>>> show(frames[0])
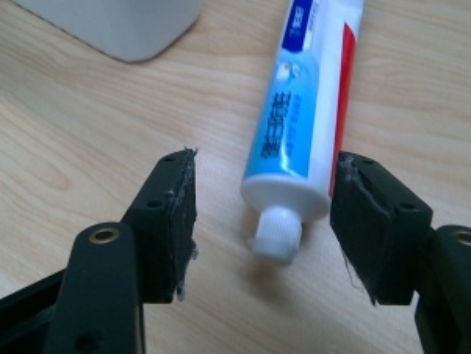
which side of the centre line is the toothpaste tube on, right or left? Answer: right
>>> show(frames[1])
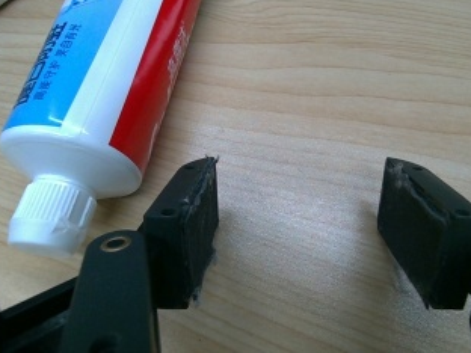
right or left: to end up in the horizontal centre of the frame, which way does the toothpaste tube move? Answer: right
